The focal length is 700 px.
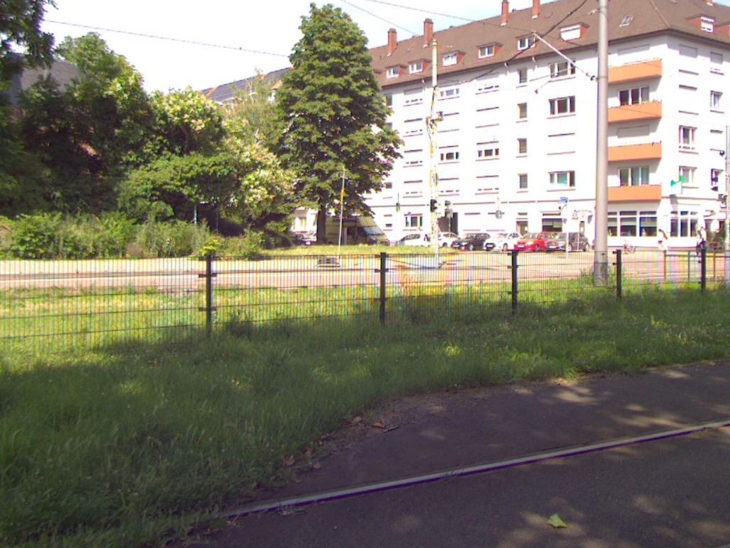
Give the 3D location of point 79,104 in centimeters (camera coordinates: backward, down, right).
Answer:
(-3603, -869, -1535)

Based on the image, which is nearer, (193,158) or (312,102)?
(193,158)

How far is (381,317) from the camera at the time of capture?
1044 cm

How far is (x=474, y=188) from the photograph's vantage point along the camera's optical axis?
205ft

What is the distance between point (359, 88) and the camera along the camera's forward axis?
149ft

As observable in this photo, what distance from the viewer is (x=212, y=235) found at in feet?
102

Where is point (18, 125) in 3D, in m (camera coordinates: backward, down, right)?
(-35.74, -7.56, -18.53)

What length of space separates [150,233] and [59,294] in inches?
696

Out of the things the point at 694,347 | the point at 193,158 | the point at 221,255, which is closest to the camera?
the point at 694,347

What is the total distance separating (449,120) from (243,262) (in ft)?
133

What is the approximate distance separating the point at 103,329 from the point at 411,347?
13.7 feet

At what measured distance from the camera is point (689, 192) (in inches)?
2107

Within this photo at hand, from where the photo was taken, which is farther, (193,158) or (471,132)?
(471,132)

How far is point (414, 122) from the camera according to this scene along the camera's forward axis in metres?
66.9

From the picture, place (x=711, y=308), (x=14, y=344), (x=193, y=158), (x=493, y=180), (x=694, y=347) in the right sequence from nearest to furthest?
1. (x=14, y=344)
2. (x=694, y=347)
3. (x=711, y=308)
4. (x=193, y=158)
5. (x=493, y=180)

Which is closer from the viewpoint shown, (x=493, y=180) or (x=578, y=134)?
(x=578, y=134)

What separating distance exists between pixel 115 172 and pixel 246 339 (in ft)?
95.7

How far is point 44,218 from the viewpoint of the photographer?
30.3 meters

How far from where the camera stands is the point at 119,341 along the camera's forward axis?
8130mm

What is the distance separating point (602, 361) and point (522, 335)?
5.23ft

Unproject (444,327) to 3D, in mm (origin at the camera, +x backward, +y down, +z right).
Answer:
(-9229, 665, 1012)

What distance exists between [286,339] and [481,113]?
5635 centimetres

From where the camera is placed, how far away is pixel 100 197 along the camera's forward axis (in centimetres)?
3495
